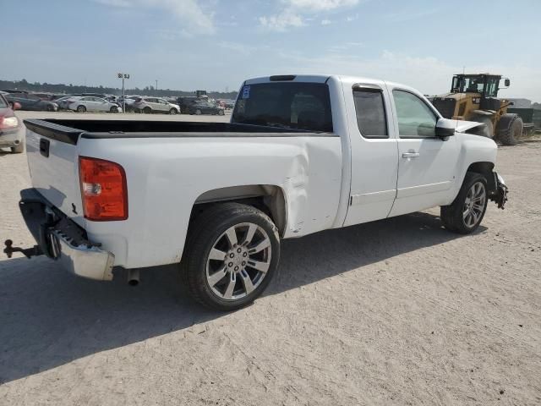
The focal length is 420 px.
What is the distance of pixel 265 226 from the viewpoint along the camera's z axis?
3.42m

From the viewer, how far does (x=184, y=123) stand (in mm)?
5066

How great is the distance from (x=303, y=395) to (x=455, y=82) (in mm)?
18455

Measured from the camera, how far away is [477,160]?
5531 mm

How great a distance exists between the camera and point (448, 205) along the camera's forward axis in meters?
5.58

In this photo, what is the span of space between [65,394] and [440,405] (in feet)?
7.09

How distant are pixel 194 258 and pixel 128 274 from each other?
468 mm

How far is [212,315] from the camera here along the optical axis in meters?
3.37

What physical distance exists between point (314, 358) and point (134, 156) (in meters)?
1.77

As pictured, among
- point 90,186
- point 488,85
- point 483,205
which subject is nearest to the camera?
point 90,186

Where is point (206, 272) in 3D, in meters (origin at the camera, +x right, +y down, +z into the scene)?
(-0.48, 0.52, 3.19)

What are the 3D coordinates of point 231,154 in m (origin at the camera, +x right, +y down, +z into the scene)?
(-0.29, -0.35, 3.10)

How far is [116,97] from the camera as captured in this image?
1479 inches

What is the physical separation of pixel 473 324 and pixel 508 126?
658 inches

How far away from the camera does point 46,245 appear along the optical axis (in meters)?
3.09

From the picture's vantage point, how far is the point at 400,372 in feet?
8.98

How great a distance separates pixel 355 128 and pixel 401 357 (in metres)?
2.08

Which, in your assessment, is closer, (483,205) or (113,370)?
(113,370)

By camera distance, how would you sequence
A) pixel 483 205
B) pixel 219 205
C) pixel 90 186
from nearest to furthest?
pixel 90 186
pixel 219 205
pixel 483 205

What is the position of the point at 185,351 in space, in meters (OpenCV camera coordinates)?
(-0.58, 1.01, 2.88)

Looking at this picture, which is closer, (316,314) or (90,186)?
(90,186)

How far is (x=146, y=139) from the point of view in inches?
108

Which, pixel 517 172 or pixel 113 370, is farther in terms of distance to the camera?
pixel 517 172
